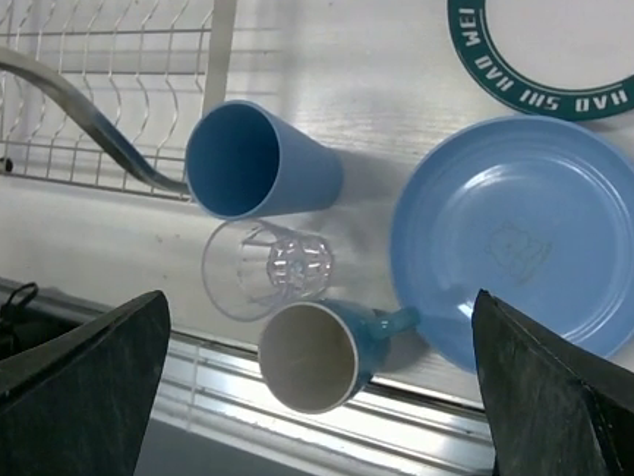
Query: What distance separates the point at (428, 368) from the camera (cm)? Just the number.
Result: 48.0
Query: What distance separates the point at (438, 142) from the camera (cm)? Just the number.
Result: 47.9
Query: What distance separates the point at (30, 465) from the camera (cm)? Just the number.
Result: 8.5
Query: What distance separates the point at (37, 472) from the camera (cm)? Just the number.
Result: 8.7
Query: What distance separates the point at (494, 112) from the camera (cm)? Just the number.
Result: 45.7
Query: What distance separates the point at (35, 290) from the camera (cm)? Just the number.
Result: 71.2
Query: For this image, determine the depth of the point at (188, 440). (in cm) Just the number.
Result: 59.8
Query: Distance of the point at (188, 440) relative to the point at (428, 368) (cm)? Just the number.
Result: 27.4
